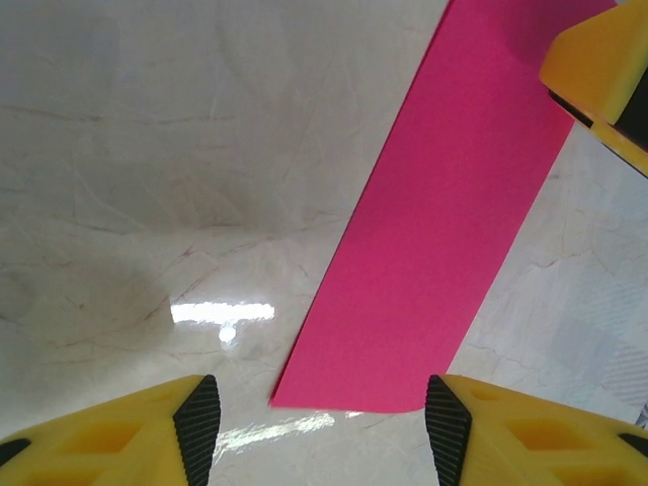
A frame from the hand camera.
Operator: Between pixel (x=507, y=343) and pixel (x=100, y=356), which is nearer the lens? Answer in a sentence.
Robot: Between pixel (x=100, y=356) and pixel (x=507, y=343), the lens is nearest to pixel (x=100, y=356).
Operator: Between pixel (x=488, y=471) and pixel (x=123, y=200), which is nearer the lens? Answer in a sentence.
Robot: Between pixel (x=123, y=200) and pixel (x=488, y=471), the lens is nearest to pixel (x=488, y=471).
Operator: Between pixel (x=74, y=68) and pixel (x=366, y=48), which is nearer the lens? Answer in a sentence.
Robot: Between pixel (x=366, y=48) and pixel (x=74, y=68), the lens is nearest to pixel (x=74, y=68).
Operator: Estimate the distance between the camera and pixel (x=482, y=440). I need it in inches. Answer in a sentence.
Robot: In camera coordinates, pixel (x=482, y=440) has a depth of 2.5 inches.
Operator: Give the 3D distance separating pixel (x=123, y=200) and pixel (x=74, y=68). I need it in inches. Answer in a sentence.
Robot: A string stretched from pixel (x=123, y=200) to pixel (x=74, y=68) would measure 1.1 inches.
